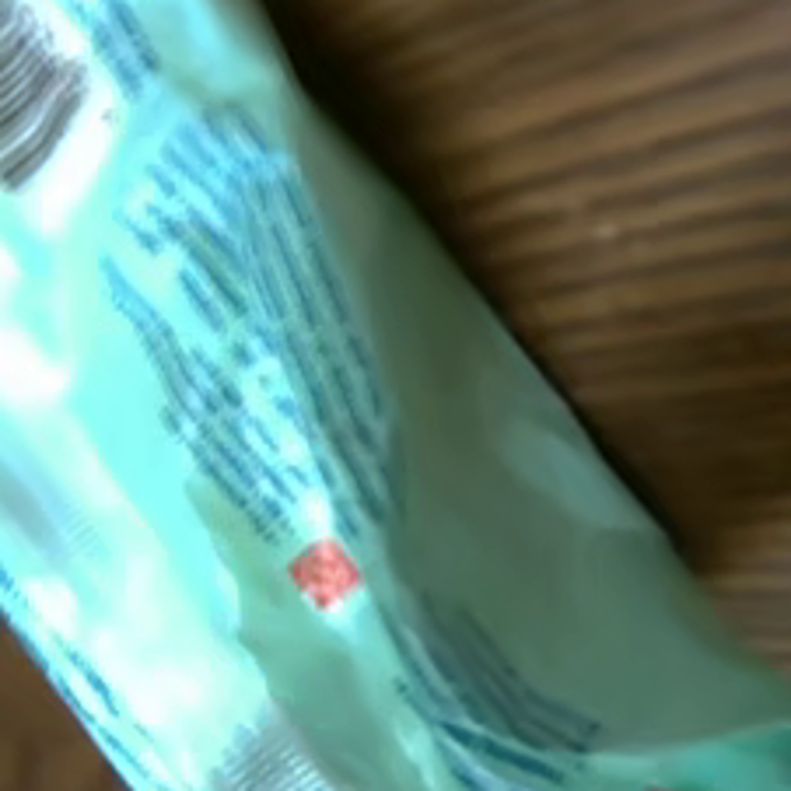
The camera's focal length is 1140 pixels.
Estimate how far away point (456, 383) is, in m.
0.110
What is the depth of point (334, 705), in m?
0.101
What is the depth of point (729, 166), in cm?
10.4
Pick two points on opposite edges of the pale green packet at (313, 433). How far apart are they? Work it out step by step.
Actual span ≈ 5.6 cm
Endpoints: (34, 646), (485, 303)
Span in pixels = √((485 - 34)² + (646 - 303)²) = 567 px
